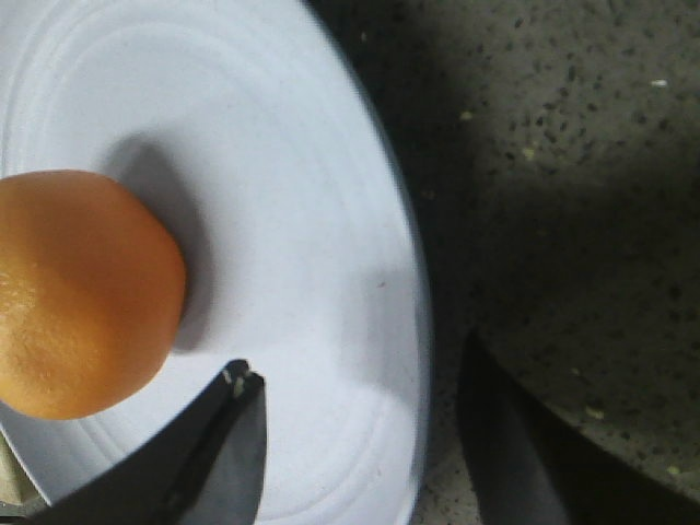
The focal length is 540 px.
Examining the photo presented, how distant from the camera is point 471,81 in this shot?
0.126 meters

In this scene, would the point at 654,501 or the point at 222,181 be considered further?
the point at 222,181

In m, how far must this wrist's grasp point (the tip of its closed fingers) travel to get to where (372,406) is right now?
0.034

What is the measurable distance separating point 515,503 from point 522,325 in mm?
57

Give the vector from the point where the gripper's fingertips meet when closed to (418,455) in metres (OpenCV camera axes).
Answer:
(0.014, 0.016, 0.010)

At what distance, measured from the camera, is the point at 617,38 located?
0.110 metres

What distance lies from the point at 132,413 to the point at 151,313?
9.1 centimetres

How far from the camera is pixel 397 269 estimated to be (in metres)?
0.129

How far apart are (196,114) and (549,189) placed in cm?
10.7

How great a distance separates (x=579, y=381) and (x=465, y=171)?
56 millimetres

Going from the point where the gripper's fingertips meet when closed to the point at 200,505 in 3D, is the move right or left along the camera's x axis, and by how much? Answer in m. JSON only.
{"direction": "left", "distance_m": 0.023}

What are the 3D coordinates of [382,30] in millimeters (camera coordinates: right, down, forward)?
(9, -55, 135)

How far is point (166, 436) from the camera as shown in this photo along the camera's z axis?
0.083 metres

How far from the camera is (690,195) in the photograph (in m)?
0.108

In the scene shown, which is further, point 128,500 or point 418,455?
point 418,455

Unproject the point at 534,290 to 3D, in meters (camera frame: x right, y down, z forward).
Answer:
(0.044, 0.010, 0.128)

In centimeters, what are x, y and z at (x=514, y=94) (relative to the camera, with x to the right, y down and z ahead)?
(3.8, -3.5, 12.2)

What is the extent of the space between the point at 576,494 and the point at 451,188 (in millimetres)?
82

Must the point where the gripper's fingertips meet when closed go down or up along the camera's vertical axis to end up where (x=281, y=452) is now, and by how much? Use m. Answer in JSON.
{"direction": "down", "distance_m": 0.036}

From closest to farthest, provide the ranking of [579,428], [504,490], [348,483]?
[504,490], [579,428], [348,483]

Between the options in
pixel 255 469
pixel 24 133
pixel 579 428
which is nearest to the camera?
pixel 255 469

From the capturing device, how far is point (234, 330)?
0.599 ft

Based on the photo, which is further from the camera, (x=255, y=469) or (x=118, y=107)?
(x=118, y=107)

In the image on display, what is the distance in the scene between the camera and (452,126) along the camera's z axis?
13.0cm

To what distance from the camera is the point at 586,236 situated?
0.392ft

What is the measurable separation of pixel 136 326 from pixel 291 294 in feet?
0.149

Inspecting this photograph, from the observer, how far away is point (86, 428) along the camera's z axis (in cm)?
23.4
